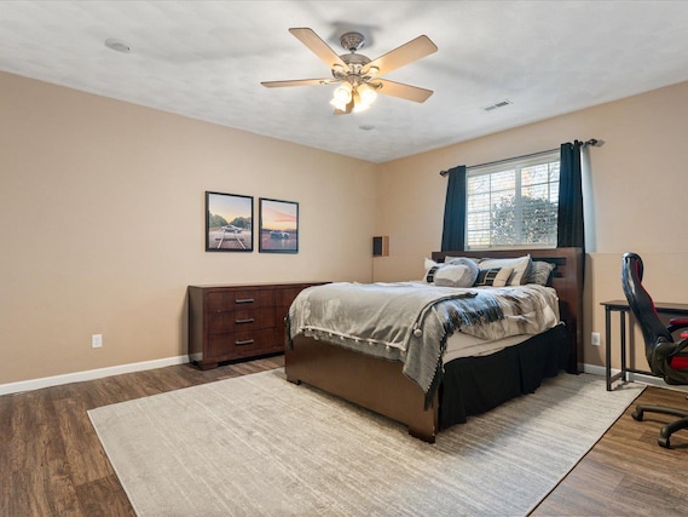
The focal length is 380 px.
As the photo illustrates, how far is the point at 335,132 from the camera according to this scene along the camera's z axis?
4.75 metres

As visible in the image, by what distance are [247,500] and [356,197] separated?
470 centimetres

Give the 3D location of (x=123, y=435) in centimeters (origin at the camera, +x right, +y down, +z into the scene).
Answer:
(-139, 112, 246)

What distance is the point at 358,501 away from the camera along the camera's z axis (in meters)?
1.72

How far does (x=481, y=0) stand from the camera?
2269 millimetres

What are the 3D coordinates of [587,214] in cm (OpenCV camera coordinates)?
(252, -45, 381)

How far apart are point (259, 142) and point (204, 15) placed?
2.36 m

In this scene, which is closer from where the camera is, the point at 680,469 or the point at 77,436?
the point at 680,469

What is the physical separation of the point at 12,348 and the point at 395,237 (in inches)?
180

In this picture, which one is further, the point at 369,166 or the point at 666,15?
the point at 369,166

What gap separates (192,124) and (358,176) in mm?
2541

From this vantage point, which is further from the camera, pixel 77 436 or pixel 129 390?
pixel 129 390

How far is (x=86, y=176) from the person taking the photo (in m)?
3.68

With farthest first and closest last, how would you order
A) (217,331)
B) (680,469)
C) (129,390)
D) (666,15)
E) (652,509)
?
(217,331) > (129,390) > (666,15) > (680,469) > (652,509)

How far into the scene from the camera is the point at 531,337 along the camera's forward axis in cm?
317

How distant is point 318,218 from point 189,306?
212cm

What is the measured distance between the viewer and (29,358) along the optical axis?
11.2ft

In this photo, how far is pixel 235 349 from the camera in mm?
4131

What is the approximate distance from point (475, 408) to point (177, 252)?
3.38m

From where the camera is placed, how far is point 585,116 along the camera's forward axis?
3.83 meters

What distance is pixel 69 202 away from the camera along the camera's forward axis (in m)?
3.59

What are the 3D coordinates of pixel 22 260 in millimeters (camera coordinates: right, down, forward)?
(-2767, 19, 3378)

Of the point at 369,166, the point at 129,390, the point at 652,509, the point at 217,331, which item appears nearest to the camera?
the point at 652,509
